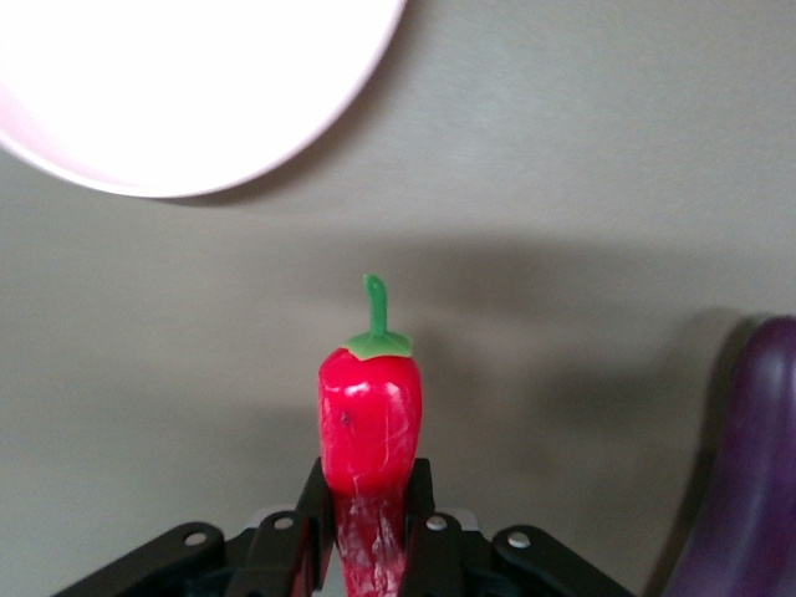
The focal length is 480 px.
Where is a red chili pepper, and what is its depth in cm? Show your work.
Location: (370, 429)
Endpoints: (320, 436), (419, 436)
Span in pixels = 419 − 320 = 99 px
True span ≈ 2.6 cm
Distance from the camera = focal length × true span / span in pixels = 480 × 2.6 / 99 = 12.6 cm
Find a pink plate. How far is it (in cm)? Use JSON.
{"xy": [188, 87], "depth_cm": 18.5}
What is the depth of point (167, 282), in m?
0.211
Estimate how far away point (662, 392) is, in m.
0.198
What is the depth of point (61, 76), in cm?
18.8
